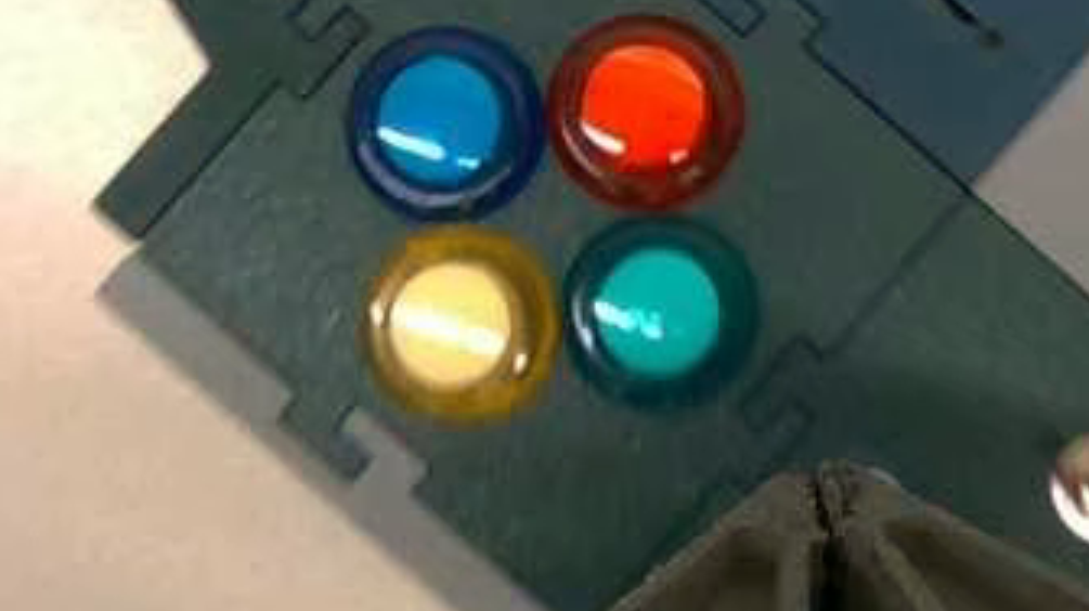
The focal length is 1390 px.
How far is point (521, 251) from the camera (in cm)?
23.3
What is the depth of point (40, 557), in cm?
31.6
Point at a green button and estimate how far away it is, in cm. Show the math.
Location: (658, 313)
Endpoints: (567, 313), (759, 313)
Size in pixels = 759 − 567 = 192 px
Real size ≈ 3.2 cm
Distance = focal length × real size ÷ size in pixels = 1390 × 3.2 ÷ 192 = 23.2 cm
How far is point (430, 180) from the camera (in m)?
0.23
